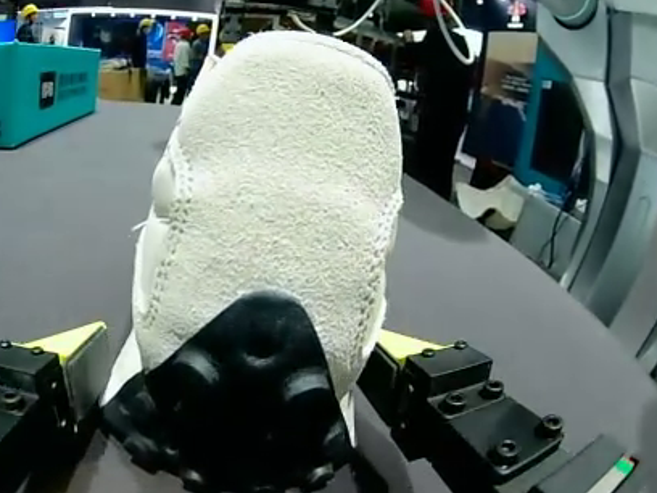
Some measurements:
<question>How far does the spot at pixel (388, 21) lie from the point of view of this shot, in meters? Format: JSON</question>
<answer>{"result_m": 2.235}</answer>
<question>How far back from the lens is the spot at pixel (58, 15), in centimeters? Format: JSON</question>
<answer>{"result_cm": 306.0}</answer>
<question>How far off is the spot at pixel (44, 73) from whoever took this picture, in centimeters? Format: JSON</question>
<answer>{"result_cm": 30.3}</answer>
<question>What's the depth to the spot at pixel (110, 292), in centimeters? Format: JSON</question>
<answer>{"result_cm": 14.8}</answer>
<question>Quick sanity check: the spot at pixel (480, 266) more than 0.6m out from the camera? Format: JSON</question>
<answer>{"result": false}</answer>
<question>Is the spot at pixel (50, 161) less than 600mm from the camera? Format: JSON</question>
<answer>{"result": true}</answer>
